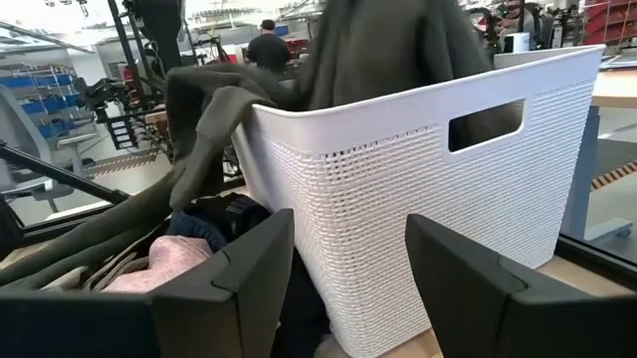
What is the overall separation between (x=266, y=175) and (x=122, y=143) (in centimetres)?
247.7

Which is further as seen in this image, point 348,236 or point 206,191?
point 206,191

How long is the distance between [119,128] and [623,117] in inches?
166.78

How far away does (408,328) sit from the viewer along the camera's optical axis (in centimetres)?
25.5

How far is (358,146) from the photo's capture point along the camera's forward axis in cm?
17.7

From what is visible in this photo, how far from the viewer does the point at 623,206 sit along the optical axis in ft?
5.74

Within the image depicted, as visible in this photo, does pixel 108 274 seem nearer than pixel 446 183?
No

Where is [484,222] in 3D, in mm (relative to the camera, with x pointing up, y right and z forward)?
(-34, 129, 248)

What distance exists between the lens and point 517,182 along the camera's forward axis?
248 millimetres

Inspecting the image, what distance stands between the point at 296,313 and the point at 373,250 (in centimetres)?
9.7

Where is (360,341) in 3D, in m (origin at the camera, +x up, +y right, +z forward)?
(-0.123, 0.032, 0.241)

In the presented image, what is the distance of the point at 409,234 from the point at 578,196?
165.1 cm

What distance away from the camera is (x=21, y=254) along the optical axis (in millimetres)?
597

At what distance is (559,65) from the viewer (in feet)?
0.72

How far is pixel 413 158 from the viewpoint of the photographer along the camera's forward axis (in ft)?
0.64

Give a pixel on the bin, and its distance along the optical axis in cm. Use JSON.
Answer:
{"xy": [418, 200], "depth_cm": 21.1}

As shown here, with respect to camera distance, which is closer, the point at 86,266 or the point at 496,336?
the point at 496,336

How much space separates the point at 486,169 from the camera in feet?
0.75
